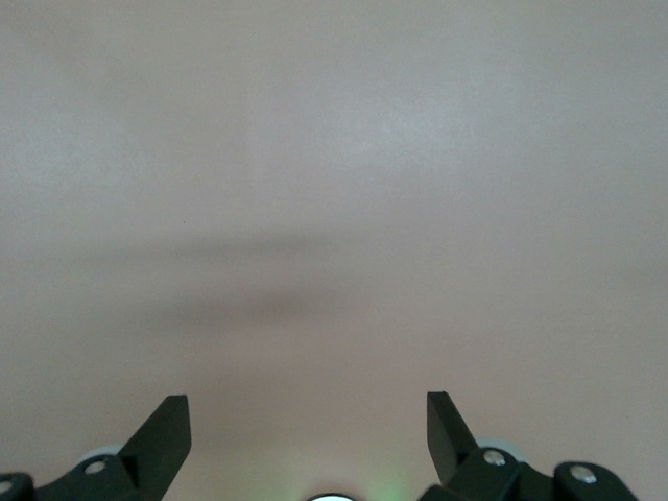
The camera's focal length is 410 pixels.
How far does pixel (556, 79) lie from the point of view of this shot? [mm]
563
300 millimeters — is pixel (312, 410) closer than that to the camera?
no
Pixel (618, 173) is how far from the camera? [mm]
587
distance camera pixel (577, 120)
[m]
0.573
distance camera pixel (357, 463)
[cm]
68.7
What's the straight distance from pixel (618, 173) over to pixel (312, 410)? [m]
0.596
